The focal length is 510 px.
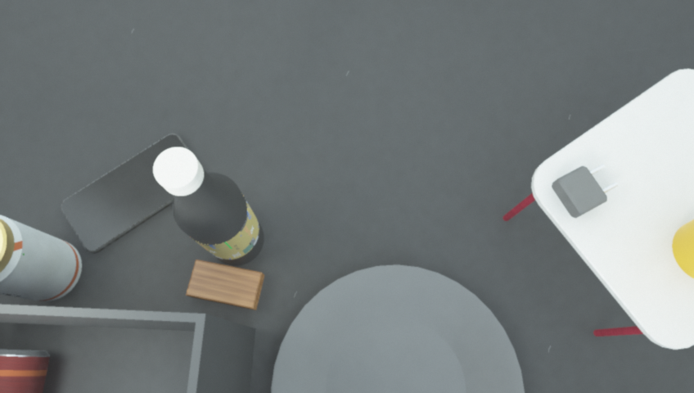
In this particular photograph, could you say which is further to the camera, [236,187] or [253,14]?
[253,14]

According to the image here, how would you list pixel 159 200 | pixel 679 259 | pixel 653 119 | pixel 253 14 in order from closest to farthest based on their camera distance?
pixel 679 259 → pixel 653 119 → pixel 159 200 → pixel 253 14

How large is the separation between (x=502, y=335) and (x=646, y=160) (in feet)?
0.71

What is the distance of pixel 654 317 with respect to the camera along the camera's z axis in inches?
16.69

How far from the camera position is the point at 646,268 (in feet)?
1.43

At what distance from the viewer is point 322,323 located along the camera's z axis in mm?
530

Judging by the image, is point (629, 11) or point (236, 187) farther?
point (629, 11)

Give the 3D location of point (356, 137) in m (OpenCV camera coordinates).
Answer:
(0.011, -0.070, 0.608)

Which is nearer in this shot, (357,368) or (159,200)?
(357,368)

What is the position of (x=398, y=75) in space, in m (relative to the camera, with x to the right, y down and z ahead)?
(0.065, -0.150, 0.634)

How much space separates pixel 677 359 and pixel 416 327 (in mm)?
280

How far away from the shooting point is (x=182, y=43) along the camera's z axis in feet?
2.10

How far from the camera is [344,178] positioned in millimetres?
593

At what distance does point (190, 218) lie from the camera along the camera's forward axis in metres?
0.40

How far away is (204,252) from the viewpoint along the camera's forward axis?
56.3cm

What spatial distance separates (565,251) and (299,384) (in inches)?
12.85

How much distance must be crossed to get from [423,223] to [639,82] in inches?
13.21

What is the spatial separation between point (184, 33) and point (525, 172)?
455mm

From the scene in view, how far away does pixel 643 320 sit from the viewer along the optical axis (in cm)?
42.3

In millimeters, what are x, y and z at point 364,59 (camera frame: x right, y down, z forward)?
(22, -172, 640)

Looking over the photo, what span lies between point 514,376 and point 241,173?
1.202 ft

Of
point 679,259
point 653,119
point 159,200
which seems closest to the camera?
point 679,259

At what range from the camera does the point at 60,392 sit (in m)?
0.52
